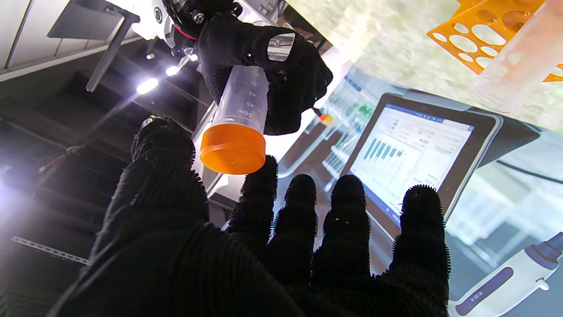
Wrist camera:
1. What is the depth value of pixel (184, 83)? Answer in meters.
~4.398 m
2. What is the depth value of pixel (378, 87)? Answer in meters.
~0.891 m
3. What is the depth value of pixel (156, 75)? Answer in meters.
~4.235 m
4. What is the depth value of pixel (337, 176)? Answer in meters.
~0.834 m
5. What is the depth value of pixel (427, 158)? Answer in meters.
~0.624 m
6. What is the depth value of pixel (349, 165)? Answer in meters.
~0.814 m
